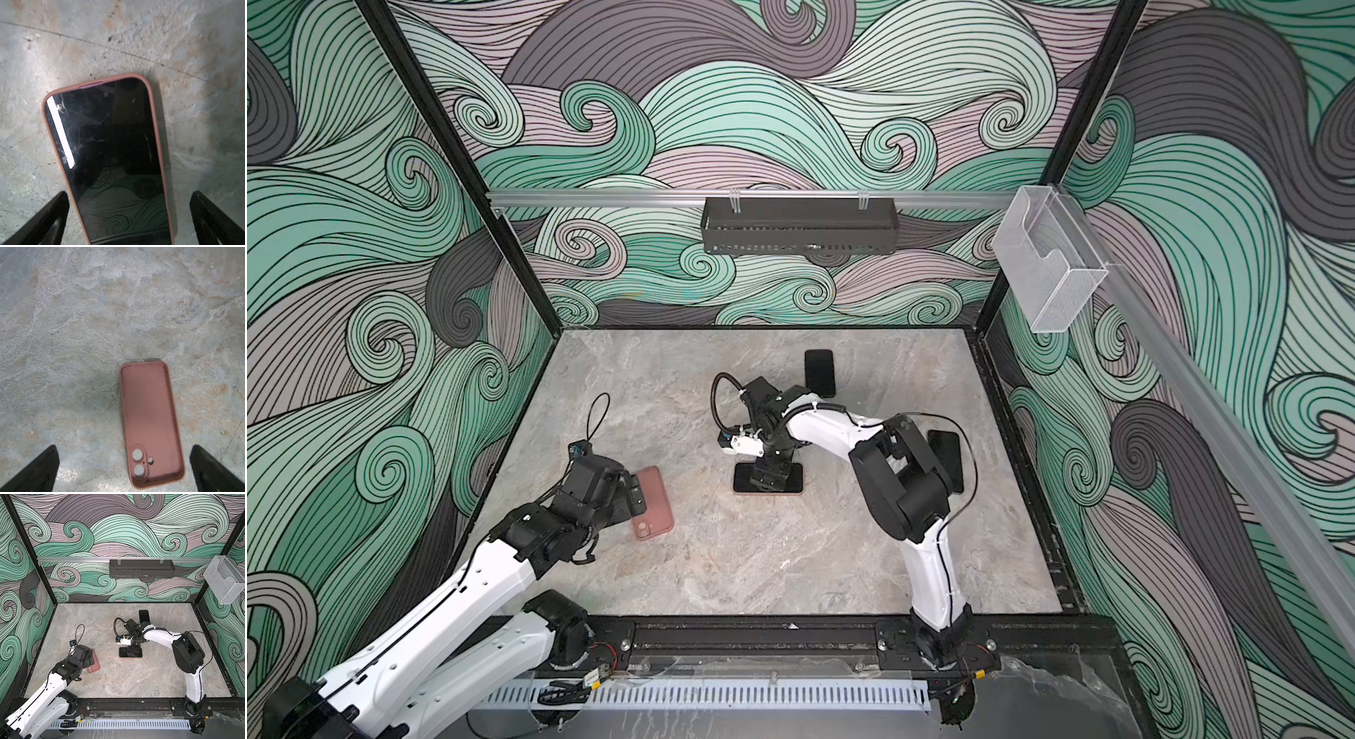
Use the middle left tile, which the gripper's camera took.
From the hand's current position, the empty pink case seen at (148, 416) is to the right.
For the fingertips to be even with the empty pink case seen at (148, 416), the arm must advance 0.086 metres.
